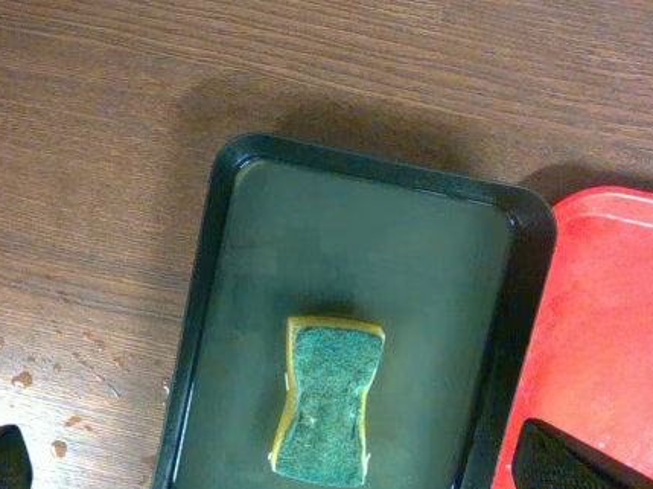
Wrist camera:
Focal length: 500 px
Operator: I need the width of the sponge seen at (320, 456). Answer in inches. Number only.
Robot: 1.8
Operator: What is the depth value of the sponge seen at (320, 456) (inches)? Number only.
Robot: 11.3
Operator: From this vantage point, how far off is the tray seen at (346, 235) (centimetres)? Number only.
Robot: 30.5
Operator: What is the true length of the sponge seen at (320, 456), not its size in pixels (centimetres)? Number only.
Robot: 9.8
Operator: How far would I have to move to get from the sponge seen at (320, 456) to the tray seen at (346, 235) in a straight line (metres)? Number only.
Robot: 0.132
